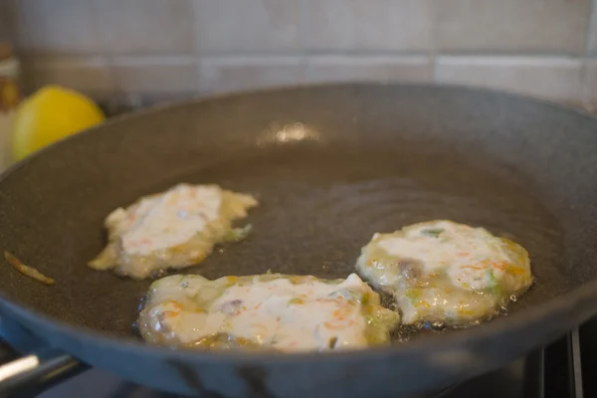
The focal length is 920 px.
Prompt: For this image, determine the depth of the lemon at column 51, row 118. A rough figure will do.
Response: 24 in

